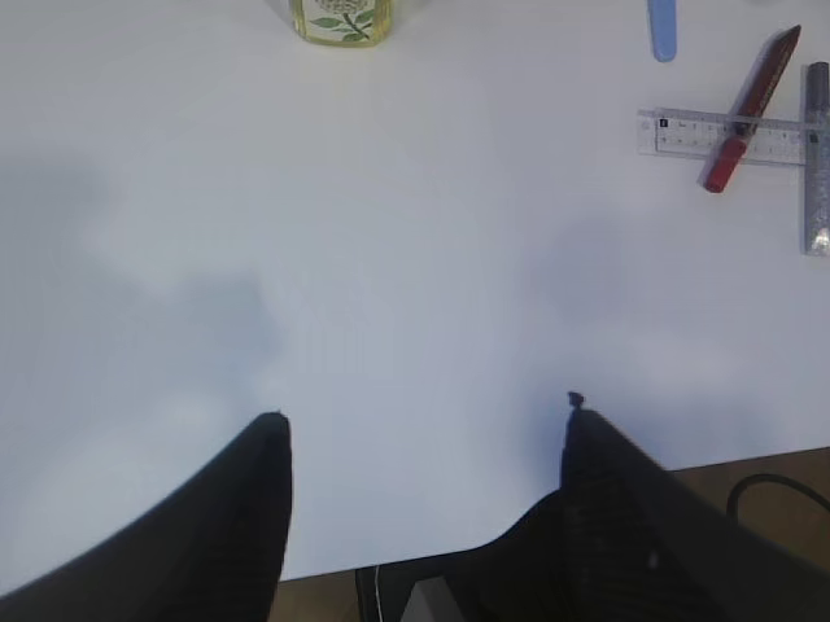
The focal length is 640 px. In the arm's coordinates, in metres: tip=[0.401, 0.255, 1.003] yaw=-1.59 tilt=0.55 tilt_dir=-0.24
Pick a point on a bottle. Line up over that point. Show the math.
Bottle: pixel (330, 22)
Where the gripper would land: (365, 418)
Error right in the image ≈ -0.025 m
Error up in the image ≈ 0.224 m
Image right, in the arm's axes = (cos(yaw), sin(yaw)) = (cos(-1.59), sin(-1.59)) = (-0.019, -1.000)
Image up, in the arm's axes = (-sin(yaw), cos(yaw)) = (1.000, -0.019)
Move = error right × image right + error up × image up = -0.025 × (-0.019, -1.000) + 0.224 × (1.000, -0.019) = (0.224, 0.021) m
Target = tip + move = (0.401, 0.255) + (0.224, 0.021) = (0.625, 0.276) m
Length of the move = √(0.224² + 0.021²) = 0.225 m
Lined up to begin with (within 0.02 m)? 0.225 ≥ 0.02, so no
